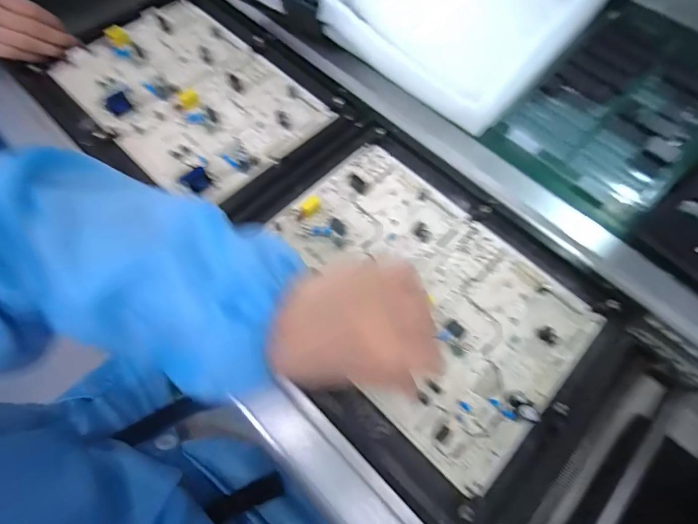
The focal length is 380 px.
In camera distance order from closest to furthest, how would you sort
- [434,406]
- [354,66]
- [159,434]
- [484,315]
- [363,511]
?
[363,511] → [434,406] → [484,315] → [159,434] → [354,66]

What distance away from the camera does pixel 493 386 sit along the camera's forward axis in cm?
31.8

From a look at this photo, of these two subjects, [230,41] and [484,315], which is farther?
[230,41]

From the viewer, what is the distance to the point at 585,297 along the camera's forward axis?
35.4 cm

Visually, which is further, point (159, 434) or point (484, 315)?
point (159, 434)

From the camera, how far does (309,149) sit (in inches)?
16.18

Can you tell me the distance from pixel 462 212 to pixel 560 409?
195mm

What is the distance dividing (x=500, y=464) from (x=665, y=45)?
491 millimetres

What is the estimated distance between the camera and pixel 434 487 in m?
0.285

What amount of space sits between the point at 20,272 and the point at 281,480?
1.060ft

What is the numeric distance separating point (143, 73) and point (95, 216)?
0.289m

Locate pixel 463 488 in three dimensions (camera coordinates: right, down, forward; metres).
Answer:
(0.087, 0.172, 0.285)

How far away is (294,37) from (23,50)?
0.305m

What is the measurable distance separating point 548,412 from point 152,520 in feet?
1.006

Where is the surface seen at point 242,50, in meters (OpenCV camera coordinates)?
(-0.136, -0.269, 0.478)

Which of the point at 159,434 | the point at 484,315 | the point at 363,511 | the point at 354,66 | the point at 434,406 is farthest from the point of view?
the point at 354,66

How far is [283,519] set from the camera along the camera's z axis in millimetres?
413

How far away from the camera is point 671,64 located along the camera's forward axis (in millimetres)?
420

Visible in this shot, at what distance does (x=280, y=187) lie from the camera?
0.390 meters

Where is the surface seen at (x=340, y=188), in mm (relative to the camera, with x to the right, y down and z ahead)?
(-9, -78, 396)

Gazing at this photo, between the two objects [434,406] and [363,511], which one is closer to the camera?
[363,511]

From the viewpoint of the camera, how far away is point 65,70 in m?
0.446

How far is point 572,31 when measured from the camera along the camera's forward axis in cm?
39.4
